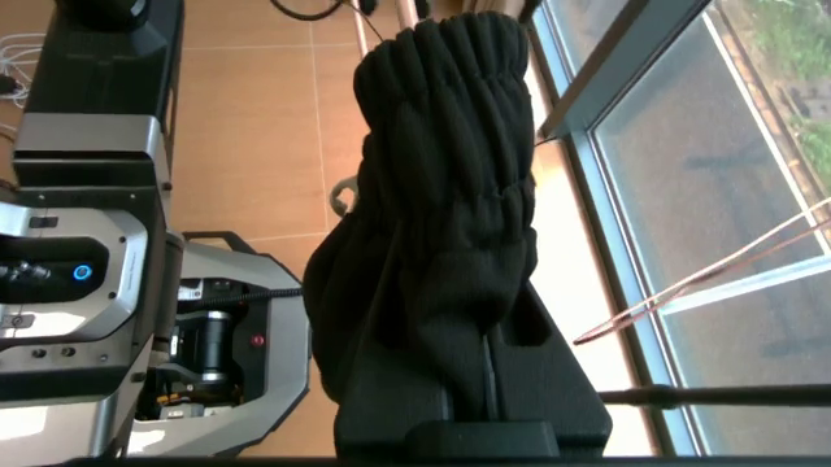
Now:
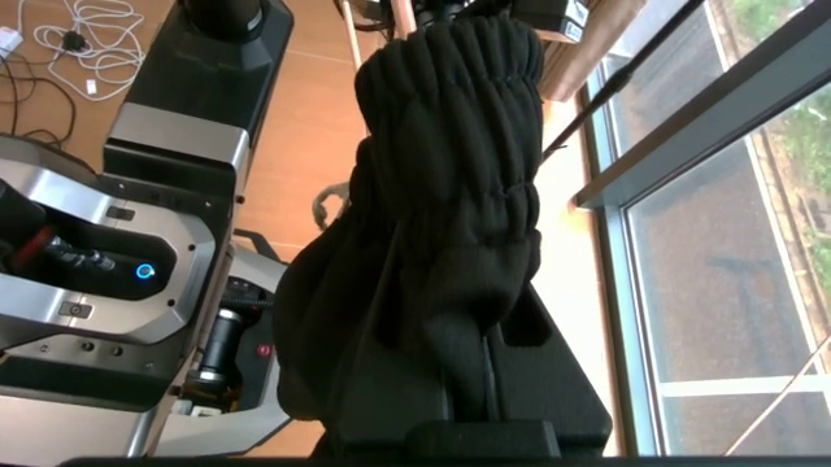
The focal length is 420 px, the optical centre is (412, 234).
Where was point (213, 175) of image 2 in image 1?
[132, 168]
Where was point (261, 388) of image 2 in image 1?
[263, 376]
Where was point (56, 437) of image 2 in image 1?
[20, 440]
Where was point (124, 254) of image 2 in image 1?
[57, 261]
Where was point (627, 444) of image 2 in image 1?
[636, 356]
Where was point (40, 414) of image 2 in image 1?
[0, 422]
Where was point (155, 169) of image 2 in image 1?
[71, 173]
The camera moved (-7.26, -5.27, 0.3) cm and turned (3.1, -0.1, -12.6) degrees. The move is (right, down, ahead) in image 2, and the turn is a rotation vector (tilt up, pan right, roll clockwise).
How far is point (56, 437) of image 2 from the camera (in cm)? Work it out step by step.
Same point in image 1: (20, 440)
Lens distortion: small
With the camera's turn undone = (20, 440) rotated by (-3.1, 0.1, 12.6) degrees = (-26, 375)
Parallax in x = -26 − 56 = -82 px
Pixels from centre = -26 − 412 = -438 px
Depth = (focal length × move right − pixels from centre × move ahead) / parallax = (420 × (-7.26) − (-438) × 0.3) / (-82) = (-3049.2 − (-131.4)) / (-82) = -2917.8 / (-82) = 35.6 cm
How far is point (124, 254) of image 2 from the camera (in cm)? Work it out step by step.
Same point in image 1: (57, 261)
Lens distortion: small
With the camera's turn undone = (57, 261) rotated by (-3.1, 0.1, 12.6) degrees = (58, 206)
Parallax in x = 58 − 124 = -66 px
Pixels from centre = 58 − 412 = -354 px
Depth = (focal length × move right − pixels from centre × move ahead) / parallax = (420 × (-7.26) − (-354) × 0.3) / (-66) = (-3049.2 − (-106.2)) / (-66) = -2943 / (-66) = 44.6 cm
